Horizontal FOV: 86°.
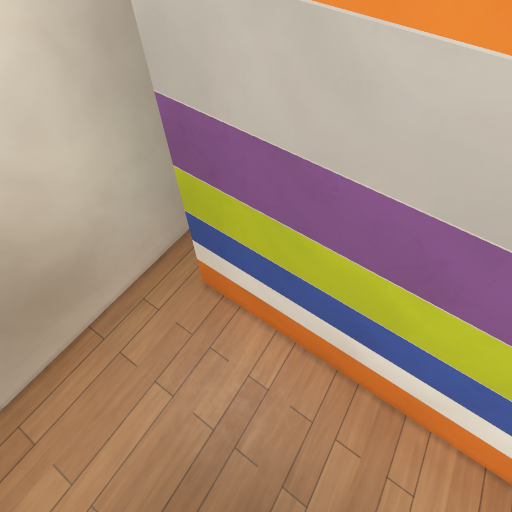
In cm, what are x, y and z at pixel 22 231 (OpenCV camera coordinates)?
(-85.5, -9.0, 100.8)

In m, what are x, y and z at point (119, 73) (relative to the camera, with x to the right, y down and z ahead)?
(-0.506, -0.676, 1.020)

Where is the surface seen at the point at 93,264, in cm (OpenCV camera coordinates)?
(-81.5, 4.3, 138.1)

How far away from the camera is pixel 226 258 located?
4.275 ft

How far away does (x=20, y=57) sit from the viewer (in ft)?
2.52

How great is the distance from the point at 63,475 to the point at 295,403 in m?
1.10

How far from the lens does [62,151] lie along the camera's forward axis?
38.85 inches

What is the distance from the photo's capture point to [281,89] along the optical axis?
55.8 cm

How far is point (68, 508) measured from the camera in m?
1.17

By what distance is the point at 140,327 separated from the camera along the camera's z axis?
1593 mm

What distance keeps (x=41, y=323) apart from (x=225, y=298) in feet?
3.02

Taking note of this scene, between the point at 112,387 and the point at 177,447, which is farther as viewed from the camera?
the point at 112,387

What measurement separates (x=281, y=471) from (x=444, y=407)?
0.77 meters

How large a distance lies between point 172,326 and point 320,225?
1175 mm

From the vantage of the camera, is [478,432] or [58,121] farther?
[478,432]

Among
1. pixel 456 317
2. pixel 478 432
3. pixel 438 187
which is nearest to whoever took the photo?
pixel 438 187

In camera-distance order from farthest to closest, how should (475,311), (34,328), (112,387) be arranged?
(112,387) > (34,328) > (475,311)

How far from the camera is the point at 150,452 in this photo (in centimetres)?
128.5

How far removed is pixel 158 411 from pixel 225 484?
0.45 metres

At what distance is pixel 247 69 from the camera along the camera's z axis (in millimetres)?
569

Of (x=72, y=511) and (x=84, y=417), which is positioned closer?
(x=72, y=511)

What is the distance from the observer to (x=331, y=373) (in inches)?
59.35

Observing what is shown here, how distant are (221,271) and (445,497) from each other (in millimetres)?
1468
